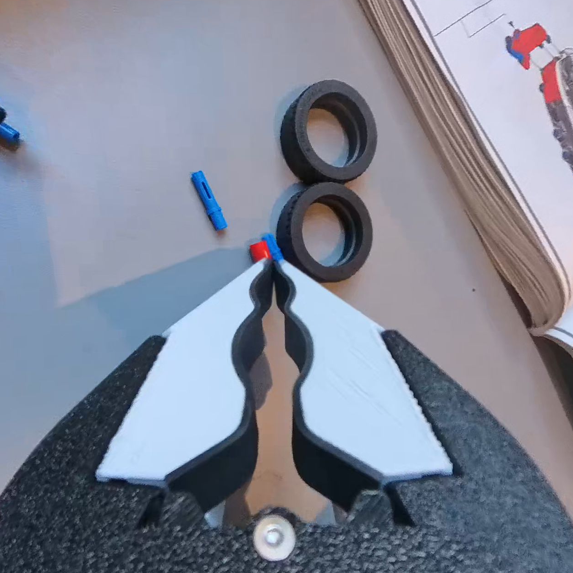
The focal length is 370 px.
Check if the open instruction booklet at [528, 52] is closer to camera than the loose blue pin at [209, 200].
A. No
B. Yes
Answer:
A. No
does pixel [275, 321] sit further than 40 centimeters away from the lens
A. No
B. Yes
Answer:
A. No
